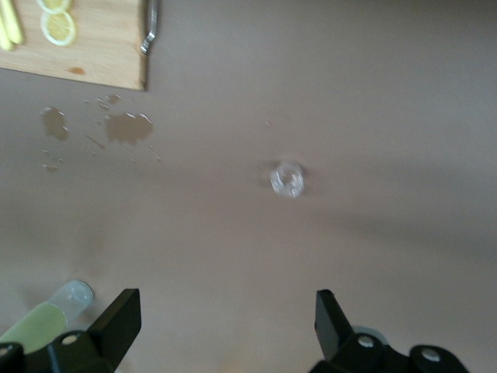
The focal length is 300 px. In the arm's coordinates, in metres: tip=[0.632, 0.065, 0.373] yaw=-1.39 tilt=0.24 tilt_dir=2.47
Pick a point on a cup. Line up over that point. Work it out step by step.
Cup: pixel (288, 179)
Going straight down, the gripper lands at: (281, 163)
Gap right in the image: about 0.012 m
Gap up in the image: about -0.027 m
Image right, in the arm's axes = (cos(yaw), sin(yaw)) = (cos(-1.39), sin(-1.39)) = (0.180, -0.984)
Image up, in the arm's axes = (-sin(yaw), cos(yaw)) = (0.984, 0.180)
Move = gap right * image right + gap up * image up = 0.012 * (0.180, -0.984) + (-0.027) * (0.984, 0.180) = (-0.024, -0.017) m
Target = tip + move = (0.632, 0.065) + (-0.024, -0.017) = (0.608, 0.048) m
Length of the move = sqrt((-0.024)^2 + (-0.017)^2) = 0.029 m
Lined up before moving (within 0.02 m)? 0.029 >= 0.02, so no
